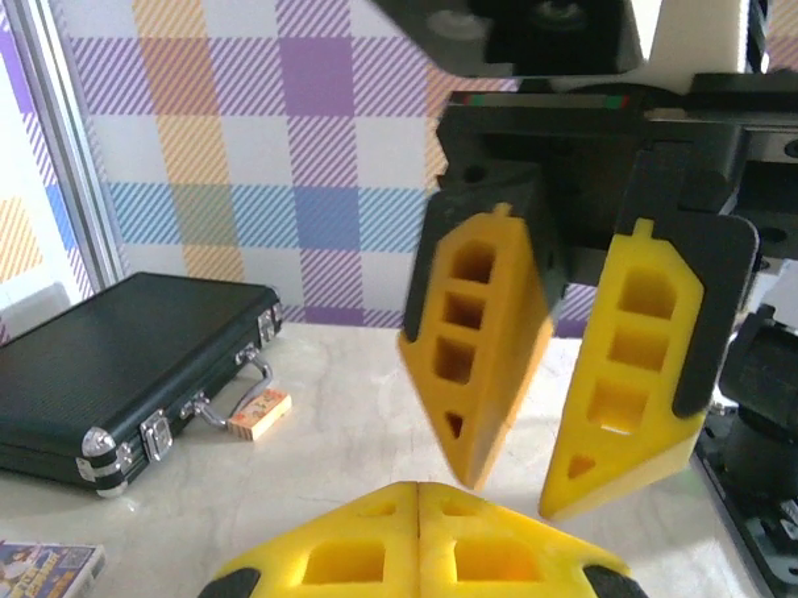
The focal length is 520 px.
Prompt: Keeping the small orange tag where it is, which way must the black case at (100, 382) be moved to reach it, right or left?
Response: right

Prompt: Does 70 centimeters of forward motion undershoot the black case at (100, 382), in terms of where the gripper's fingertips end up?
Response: nope

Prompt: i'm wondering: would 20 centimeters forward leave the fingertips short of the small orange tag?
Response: yep

